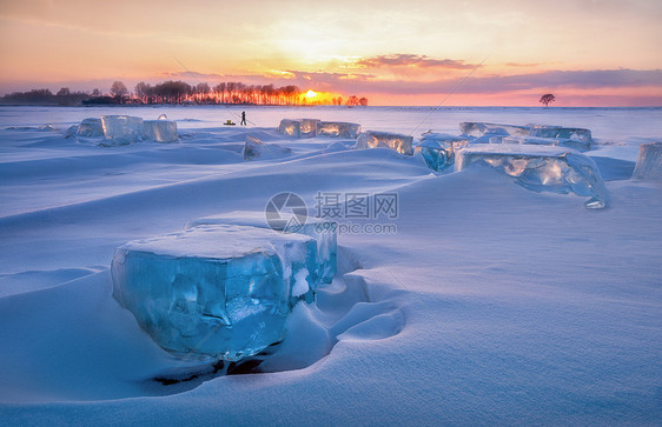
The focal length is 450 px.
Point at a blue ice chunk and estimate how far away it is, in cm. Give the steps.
Position in the image: (214, 288)
Endpoints: (113, 295), (313, 279)
Span in the image = √((313 - 113)² + (295 - 279)²) = 201 px
Actual span ≈ 116.8 cm
Depth = focal length · actual span / span in the image = 450 · 116.8 / 201 = 261.5 cm
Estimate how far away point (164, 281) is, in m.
2.574
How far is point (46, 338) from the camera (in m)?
2.589
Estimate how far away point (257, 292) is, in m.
2.631
